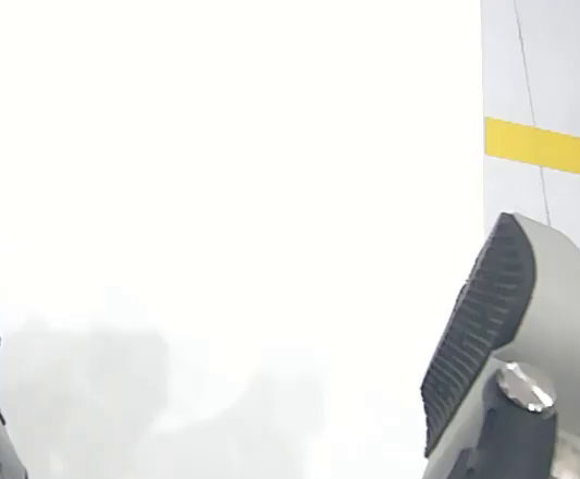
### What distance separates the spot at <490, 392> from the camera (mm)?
It's about 78 mm away.

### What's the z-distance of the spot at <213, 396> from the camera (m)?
About 0.231 m from the camera.

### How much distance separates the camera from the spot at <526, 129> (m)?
1.166 m or so.

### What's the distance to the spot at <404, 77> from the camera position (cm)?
I'd estimate 31.2 cm.

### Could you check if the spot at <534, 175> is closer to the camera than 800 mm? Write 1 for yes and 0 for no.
0

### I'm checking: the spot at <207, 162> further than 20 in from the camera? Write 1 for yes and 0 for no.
0

